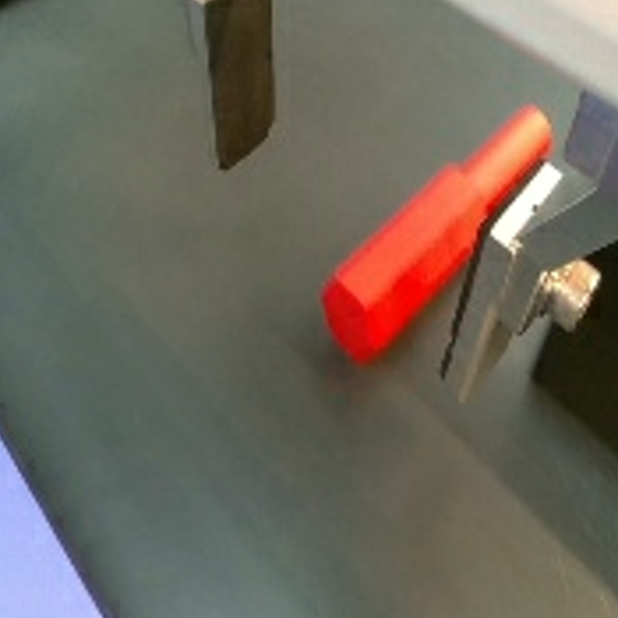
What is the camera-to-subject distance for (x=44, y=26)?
26.6 centimetres

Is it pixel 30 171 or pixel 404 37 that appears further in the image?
pixel 404 37

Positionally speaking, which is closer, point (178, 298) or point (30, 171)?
point (178, 298)

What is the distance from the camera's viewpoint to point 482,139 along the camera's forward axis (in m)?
0.221

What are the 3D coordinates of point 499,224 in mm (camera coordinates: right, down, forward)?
(37, -12, 108)

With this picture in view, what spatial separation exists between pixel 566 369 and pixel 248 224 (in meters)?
0.108

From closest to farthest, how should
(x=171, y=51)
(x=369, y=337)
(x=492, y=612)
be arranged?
1. (x=492, y=612)
2. (x=369, y=337)
3. (x=171, y=51)

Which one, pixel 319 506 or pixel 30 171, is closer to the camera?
pixel 319 506

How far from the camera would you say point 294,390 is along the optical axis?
0.528 feet

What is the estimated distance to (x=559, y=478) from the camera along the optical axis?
0.480 feet

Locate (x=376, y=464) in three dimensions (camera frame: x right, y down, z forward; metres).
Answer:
(0.018, 0.032, 0.149)

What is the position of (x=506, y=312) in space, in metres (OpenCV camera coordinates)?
(0.041, 0.001, 0.114)

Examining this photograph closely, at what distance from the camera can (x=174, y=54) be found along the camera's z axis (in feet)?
0.828

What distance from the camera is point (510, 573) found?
0.133m

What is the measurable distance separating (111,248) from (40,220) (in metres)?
0.030

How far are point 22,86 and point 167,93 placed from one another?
0.211ft

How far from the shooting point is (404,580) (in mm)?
133

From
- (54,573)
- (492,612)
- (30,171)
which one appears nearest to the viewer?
(54,573)

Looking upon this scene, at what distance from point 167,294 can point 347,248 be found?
0.200ft

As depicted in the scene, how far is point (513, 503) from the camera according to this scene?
143mm

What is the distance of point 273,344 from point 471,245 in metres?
0.067

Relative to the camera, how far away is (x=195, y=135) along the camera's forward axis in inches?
8.75

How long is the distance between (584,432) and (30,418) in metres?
0.157
